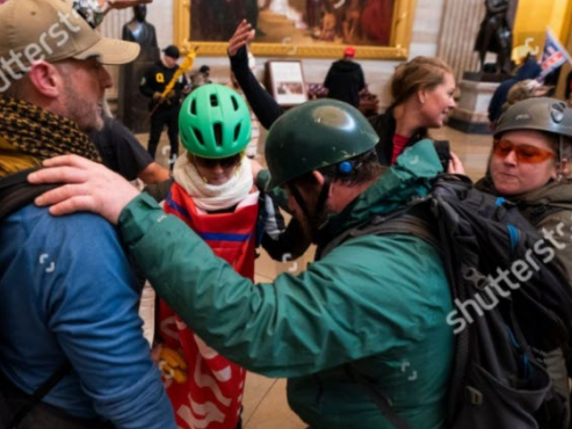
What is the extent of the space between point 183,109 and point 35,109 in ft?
2.56

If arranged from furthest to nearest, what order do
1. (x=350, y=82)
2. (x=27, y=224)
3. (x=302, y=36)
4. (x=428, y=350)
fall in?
(x=302, y=36) > (x=350, y=82) > (x=428, y=350) > (x=27, y=224)

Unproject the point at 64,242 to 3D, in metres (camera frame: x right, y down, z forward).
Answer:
(-0.44, 0.06, 0.94)

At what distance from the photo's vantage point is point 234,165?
71.2 inches

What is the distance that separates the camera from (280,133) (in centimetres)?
131

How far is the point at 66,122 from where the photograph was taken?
1087 mm

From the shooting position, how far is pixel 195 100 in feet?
5.72

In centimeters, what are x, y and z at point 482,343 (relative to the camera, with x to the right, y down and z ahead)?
(43, 29, 124)

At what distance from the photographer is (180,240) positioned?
0.99 meters

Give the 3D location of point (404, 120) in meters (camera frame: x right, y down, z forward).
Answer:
(0.58, -0.49, 2.69)

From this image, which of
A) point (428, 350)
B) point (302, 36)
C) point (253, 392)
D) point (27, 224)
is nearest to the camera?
point (27, 224)

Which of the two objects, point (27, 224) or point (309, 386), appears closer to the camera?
point (27, 224)

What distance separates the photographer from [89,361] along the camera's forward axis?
97 centimetres

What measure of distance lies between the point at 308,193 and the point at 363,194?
0.53 feet

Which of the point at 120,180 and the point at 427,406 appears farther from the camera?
the point at 427,406

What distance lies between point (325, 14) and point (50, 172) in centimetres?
1241

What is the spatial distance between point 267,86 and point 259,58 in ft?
3.00

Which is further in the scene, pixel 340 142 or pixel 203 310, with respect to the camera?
pixel 340 142

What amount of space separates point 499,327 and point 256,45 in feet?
36.5

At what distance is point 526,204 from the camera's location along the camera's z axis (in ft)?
6.29

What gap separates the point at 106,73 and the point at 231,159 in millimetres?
636

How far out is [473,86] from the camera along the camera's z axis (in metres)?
12.2

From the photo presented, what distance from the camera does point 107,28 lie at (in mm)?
8999
